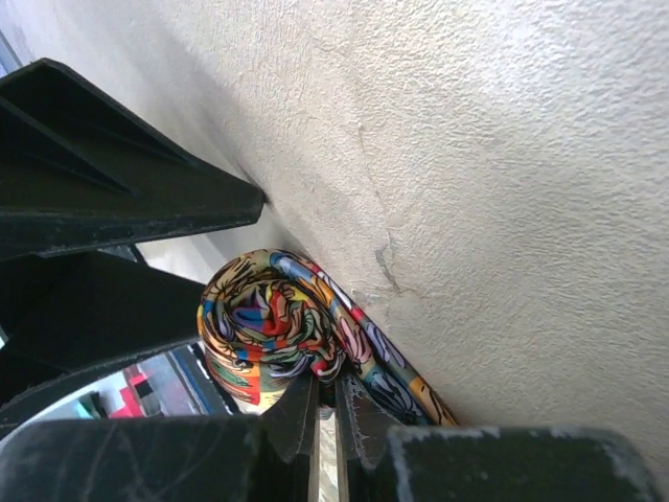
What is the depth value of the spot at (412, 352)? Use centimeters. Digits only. 12.1
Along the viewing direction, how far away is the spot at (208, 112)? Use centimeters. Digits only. 16.3
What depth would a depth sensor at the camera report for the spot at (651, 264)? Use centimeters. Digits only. 6.3
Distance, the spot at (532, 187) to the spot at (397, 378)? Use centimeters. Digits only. 6.9
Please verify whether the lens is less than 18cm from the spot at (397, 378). Yes
